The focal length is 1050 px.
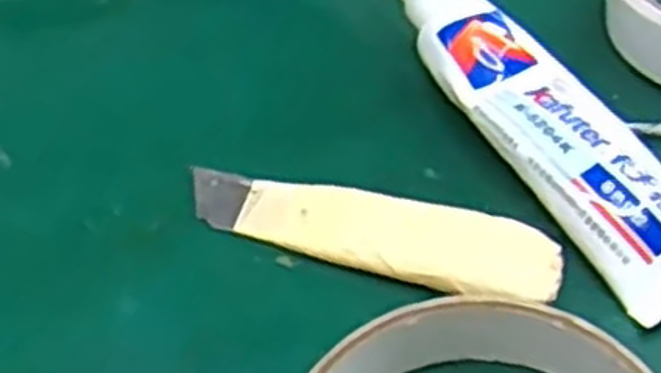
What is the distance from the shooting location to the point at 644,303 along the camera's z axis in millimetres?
249

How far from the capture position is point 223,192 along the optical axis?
0.947 feet

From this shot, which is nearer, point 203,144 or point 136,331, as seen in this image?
point 136,331

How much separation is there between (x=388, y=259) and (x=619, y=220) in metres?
0.057

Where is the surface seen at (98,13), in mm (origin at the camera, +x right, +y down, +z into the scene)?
(-78, -59, 356)

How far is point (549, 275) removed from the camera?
254 millimetres

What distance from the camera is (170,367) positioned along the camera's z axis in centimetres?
25.5

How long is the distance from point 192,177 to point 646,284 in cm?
12.5

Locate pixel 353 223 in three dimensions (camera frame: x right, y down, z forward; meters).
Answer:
(0.006, 0.010, 0.274)

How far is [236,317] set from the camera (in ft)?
0.864

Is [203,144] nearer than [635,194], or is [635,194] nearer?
[635,194]

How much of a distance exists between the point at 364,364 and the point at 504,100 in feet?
0.287

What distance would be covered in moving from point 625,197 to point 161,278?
119 millimetres

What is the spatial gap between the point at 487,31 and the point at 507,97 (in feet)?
0.078

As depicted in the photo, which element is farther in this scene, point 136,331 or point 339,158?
point 339,158

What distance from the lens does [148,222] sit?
285 mm

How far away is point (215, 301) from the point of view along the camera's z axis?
267mm

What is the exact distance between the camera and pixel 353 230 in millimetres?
272

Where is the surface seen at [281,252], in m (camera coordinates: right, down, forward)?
(-0.013, 0.017, 0.275)

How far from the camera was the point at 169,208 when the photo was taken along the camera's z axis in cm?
28.8

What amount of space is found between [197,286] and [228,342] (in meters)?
0.019
